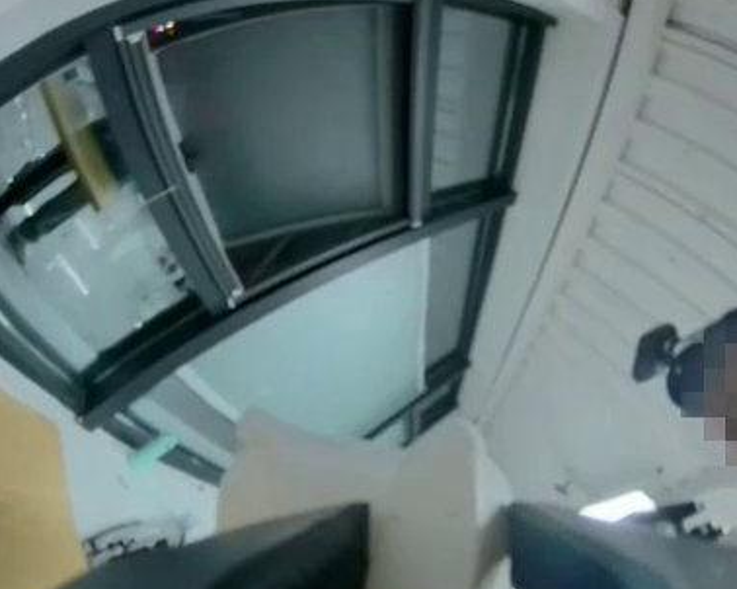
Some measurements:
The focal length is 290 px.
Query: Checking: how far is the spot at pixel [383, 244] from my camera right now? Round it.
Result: ~47 in.
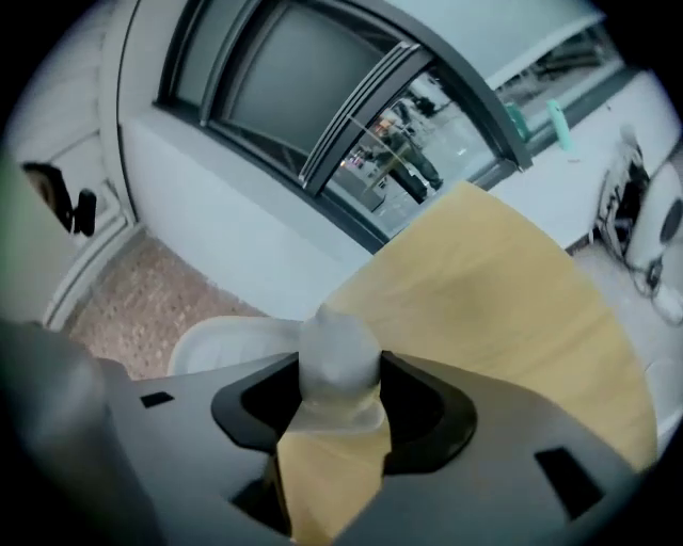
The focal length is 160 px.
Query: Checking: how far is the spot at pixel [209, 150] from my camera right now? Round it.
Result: ~22 in.
